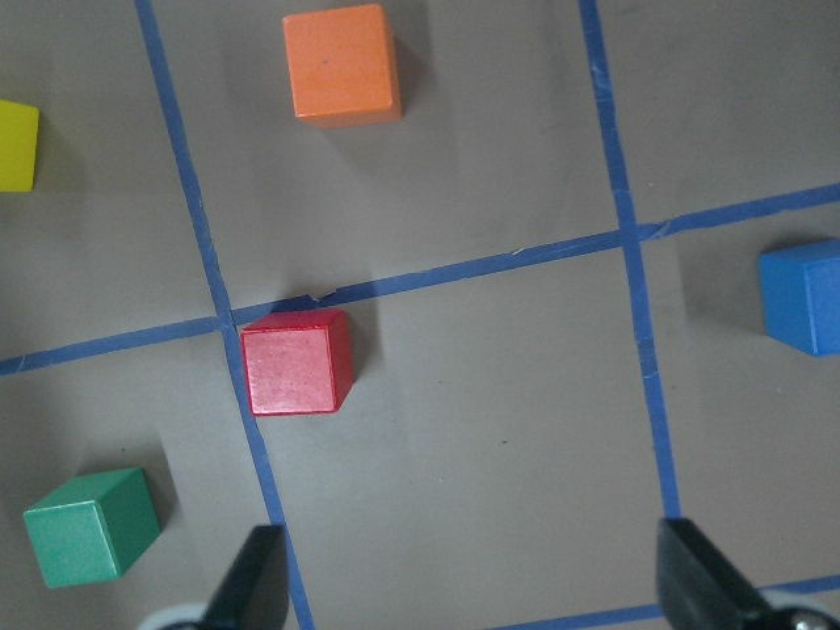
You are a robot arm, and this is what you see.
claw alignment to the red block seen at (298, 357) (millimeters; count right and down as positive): (-78, -17)
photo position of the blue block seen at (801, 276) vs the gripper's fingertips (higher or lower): higher
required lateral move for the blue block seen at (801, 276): right
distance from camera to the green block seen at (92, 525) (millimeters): 346
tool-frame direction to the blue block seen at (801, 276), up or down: up
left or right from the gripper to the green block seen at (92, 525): left
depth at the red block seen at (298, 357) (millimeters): 321
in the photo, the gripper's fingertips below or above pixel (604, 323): below
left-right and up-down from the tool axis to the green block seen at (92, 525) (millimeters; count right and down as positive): (-200, 82)
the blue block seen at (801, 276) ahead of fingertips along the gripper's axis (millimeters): 153
